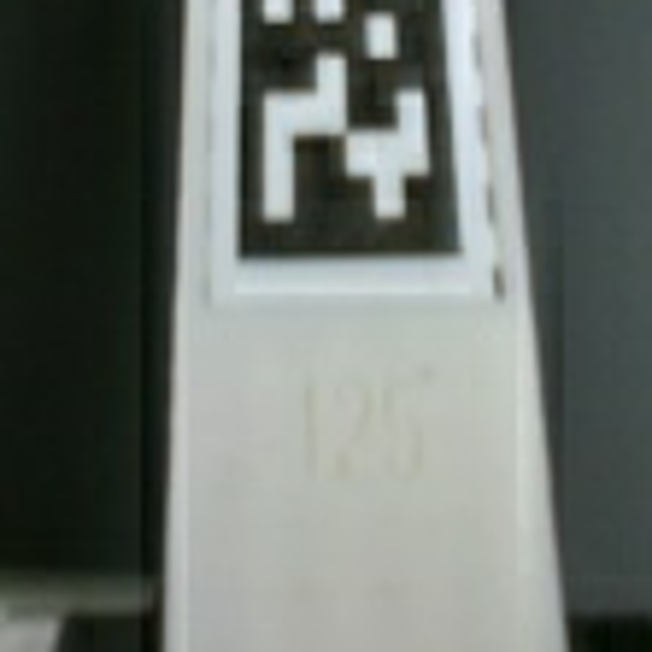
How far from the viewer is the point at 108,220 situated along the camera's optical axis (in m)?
0.19

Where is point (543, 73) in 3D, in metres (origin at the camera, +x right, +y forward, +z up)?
(0.047, 0.199, 0.031)

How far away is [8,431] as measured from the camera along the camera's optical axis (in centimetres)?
19.1

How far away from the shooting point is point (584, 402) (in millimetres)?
195

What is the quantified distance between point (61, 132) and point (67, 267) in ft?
0.05

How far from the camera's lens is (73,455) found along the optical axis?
0.626ft

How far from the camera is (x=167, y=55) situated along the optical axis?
0.20 m

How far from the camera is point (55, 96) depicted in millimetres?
195

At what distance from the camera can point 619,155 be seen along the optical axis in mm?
200

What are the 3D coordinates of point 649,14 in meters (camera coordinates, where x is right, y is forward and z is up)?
(0.070, 0.202, 0.038)

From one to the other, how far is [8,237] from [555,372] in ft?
0.38

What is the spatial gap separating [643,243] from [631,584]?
0.04 meters

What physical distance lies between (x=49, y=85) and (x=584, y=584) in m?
0.12

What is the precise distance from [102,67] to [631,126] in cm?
11.4

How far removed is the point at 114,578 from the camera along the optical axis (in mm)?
189

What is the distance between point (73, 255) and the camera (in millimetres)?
193

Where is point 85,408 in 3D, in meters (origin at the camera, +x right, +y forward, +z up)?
(-0.050, 0.192, -0.010)
